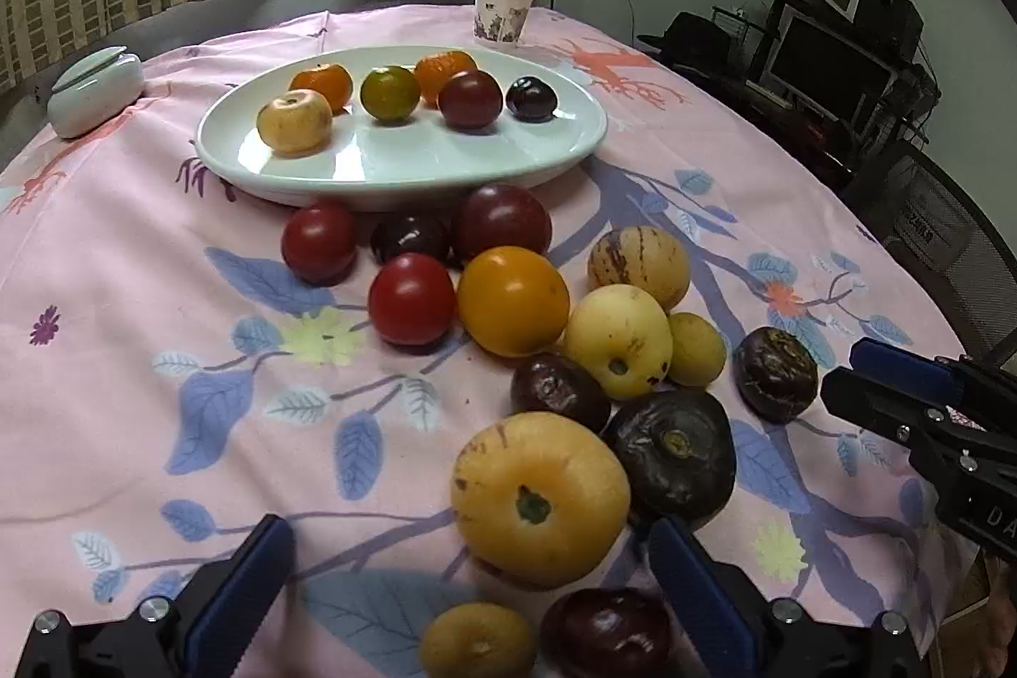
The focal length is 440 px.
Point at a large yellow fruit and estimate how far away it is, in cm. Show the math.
Position in the image: (539, 491)
Opposite edges: (459, 454), (616, 537)
Apparent size = sqrt((616 - 459)^2 + (537 - 454)^2) = 178 px
Physical size: about 4.4 cm
Depth = focal length * physical size / apparent size = 440 * 4.4 / 178 = 10.9 cm
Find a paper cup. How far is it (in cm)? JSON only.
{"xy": [495, 25], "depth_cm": 37.3}
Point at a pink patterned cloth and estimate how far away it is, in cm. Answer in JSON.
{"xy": [120, 378], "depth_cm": 13.8}
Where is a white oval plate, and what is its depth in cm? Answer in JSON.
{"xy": [375, 167], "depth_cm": 21.4}
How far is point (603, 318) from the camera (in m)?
0.133
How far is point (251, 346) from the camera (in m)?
0.149
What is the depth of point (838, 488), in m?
0.133
